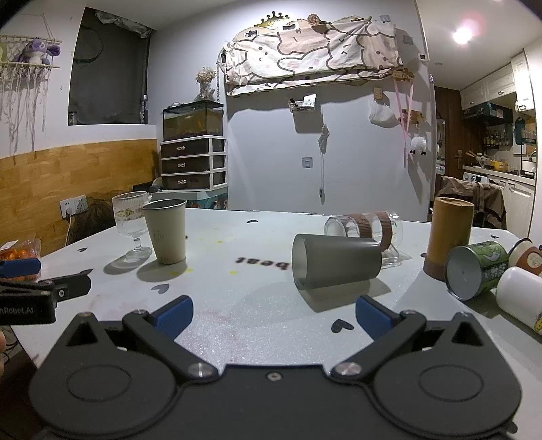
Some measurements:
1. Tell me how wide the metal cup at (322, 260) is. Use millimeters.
Around 62 millimeters across.
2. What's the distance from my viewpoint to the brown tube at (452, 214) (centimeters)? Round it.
It's 30 centimeters away.
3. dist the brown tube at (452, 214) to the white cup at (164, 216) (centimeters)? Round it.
Estimated: 44 centimeters.
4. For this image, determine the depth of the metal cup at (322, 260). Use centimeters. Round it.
Roughly 30 centimeters.
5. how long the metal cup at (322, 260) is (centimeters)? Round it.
That's around 12 centimeters.
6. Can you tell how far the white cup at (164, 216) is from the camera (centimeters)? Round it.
It's 38 centimeters away.
